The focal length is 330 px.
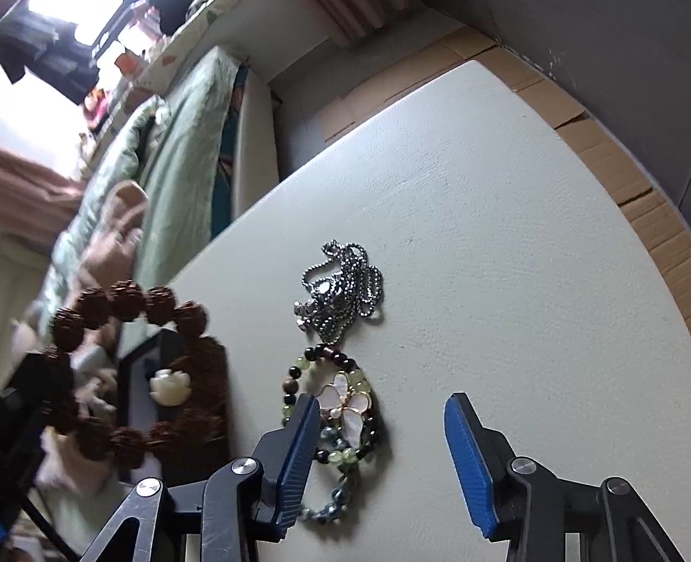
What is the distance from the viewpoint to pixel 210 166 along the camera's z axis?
0.69 metres

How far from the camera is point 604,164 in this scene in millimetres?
510

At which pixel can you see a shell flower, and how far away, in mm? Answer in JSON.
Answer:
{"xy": [341, 406], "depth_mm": 166}

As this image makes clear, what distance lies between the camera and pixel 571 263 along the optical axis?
0.403ft

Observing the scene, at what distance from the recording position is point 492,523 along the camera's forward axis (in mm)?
52

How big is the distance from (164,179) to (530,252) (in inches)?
26.53

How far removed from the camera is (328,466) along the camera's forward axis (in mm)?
163

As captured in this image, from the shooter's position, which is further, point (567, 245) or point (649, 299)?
point (567, 245)

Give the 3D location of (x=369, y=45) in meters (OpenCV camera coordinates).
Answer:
(0.077, -1.052, 1.218)

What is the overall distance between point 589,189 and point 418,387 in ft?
0.42

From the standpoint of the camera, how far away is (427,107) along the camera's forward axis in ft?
0.69

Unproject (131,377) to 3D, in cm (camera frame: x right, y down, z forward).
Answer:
(-20.3, 8.3, 25.7)

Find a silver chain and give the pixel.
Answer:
(341, 286)

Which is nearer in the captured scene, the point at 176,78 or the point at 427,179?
the point at 427,179

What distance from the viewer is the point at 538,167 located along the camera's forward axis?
5.78 inches

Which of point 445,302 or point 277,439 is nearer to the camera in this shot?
point 277,439

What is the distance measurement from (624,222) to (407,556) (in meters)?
0.19

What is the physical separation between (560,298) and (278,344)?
170 millimetres

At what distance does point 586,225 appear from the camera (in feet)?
0.40
